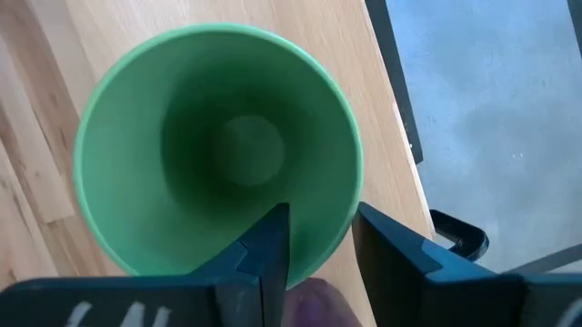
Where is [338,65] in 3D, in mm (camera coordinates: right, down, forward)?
(31, -72, 215)

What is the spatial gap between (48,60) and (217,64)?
0.353 meters

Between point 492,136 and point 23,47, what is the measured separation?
1540mm

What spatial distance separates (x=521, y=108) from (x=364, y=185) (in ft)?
4.847

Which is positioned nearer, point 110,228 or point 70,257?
point 110,228

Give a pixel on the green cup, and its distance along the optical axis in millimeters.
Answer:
[209, 144], 181 millimeters

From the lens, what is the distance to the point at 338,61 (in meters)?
0.215

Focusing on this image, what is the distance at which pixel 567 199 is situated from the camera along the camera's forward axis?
1.364 meters

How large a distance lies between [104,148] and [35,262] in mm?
374

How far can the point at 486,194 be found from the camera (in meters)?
1.325

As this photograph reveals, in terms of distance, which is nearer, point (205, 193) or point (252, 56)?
point (252, 56)

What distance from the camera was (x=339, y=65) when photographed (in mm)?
215

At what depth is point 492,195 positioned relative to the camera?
1.329 metres

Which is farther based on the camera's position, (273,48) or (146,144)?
(146,144)

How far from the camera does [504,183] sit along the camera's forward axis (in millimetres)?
1329

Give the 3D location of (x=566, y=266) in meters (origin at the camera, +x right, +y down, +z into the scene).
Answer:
(1.271, 0.483, 1.376)

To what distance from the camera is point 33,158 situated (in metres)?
0.340

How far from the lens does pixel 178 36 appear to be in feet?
0.275
